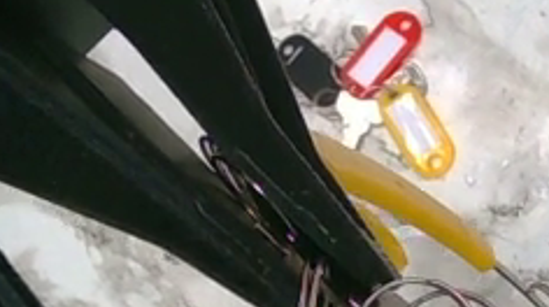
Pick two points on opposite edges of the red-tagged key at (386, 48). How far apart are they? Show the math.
True size ≈ 4.9 cm
Edges: (344, 91), (417, 18)
Apparent size = √((417 - 344)² + (91 - 18)²) = 103 px
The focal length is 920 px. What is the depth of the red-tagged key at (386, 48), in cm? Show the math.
Distance from the camera = focal length × true size / apparent size = 920 × 4.9 / 103 = 43.8 cm
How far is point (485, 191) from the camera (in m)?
0.408
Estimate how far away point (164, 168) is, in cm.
14.5
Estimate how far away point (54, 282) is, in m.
0.512
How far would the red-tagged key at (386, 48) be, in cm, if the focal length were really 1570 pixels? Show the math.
Distance from the camera = focal length × true size / apparent size = 1570 × 4.9 / 103 = 74.7 cm
